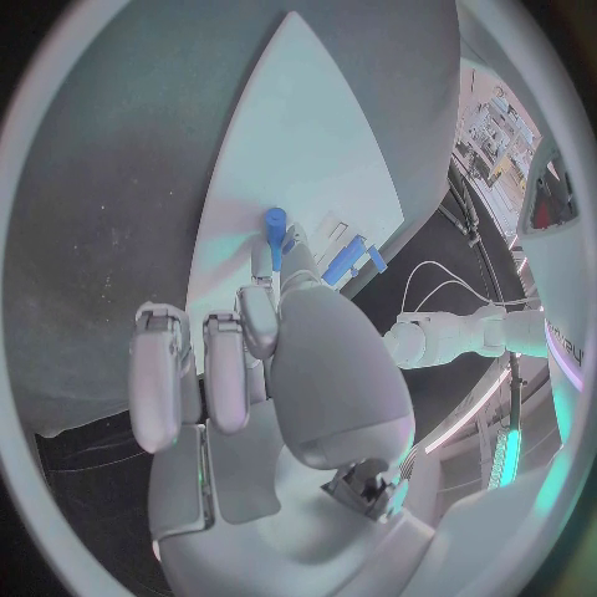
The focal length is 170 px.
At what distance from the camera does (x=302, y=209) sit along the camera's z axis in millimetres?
128

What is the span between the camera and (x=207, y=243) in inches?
3.99

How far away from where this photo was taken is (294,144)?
0.265ft

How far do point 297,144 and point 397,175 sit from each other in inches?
5.80

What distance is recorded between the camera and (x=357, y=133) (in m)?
0.091

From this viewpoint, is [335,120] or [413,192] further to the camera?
[413,192]

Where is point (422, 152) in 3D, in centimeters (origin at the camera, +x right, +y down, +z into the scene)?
(16.2, -14.5, 14.2)

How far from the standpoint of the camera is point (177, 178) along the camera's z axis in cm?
6.4

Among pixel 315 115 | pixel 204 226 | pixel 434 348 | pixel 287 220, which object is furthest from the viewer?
pixel 434 348

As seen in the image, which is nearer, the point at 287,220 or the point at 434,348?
the point at 287,220

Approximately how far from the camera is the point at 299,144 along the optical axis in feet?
0.270

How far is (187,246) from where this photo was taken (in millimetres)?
98

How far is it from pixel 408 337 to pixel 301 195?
0.356 m

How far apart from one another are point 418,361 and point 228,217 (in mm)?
432

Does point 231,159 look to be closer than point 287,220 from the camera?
Yes

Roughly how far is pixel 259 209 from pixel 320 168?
1.90 inches

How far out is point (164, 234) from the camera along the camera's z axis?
8.1 cm

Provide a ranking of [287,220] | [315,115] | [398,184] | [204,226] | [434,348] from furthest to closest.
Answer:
1. [434,348]
2. [398,184]
3. [287,220]
4. [204,226]
5. [315,115]

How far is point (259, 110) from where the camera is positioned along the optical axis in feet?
0.190

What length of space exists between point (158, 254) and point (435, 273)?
2.787ft

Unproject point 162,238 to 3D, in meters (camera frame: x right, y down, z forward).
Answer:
(-0.079, -0.029, 0.082)

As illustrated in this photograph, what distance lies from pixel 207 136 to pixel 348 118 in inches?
3.27

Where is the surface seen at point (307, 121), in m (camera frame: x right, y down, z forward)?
(0.008, -0.077, 0.072)
